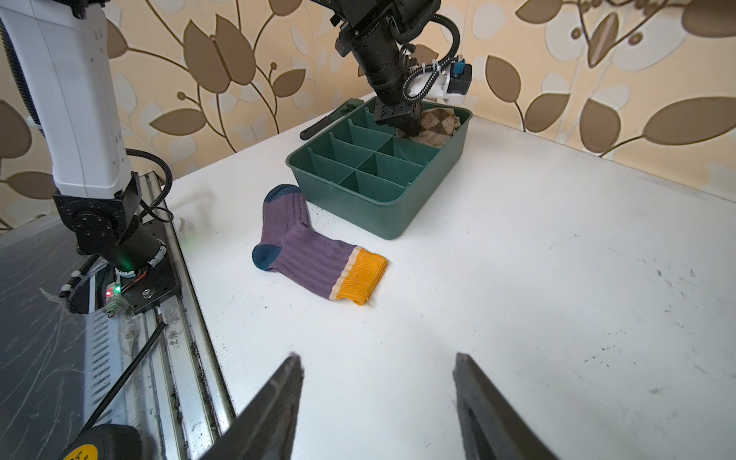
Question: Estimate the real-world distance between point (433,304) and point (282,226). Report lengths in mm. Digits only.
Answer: 282

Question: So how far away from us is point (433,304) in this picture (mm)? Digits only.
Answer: 335

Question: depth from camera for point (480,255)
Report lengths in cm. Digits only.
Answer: 37.8

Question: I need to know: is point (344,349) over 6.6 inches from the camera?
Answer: yes

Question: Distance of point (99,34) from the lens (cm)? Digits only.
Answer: 26.2

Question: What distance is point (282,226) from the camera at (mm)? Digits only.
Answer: 452

